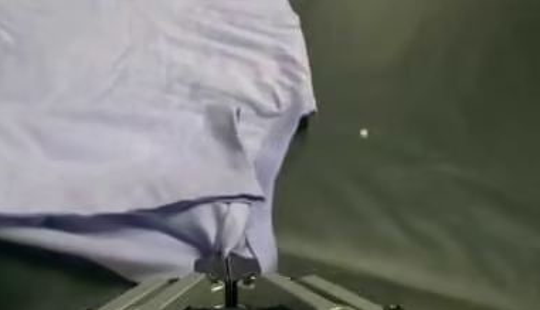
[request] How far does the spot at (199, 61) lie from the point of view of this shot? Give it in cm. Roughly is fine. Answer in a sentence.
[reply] Relative to the camera, the spot at (199, 61) sits at a depth of 33 cm.
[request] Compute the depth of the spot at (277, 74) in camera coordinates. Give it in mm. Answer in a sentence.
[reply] The camera sees the spot at (277, 74) at a depth of 332 mm.
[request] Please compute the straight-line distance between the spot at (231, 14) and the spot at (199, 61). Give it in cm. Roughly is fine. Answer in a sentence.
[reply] A string stretched from the spot at (231, 14) to the spot at (199, 61) would measure 7 cm.
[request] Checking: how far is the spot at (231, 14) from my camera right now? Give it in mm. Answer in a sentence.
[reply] The spot at (231, 14) sits 377 mm from the camera.
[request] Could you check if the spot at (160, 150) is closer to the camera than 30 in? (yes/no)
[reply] yes
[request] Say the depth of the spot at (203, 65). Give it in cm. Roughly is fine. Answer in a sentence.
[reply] From where the picture was taken, the spot at (203, 65) is about 33 cm away.
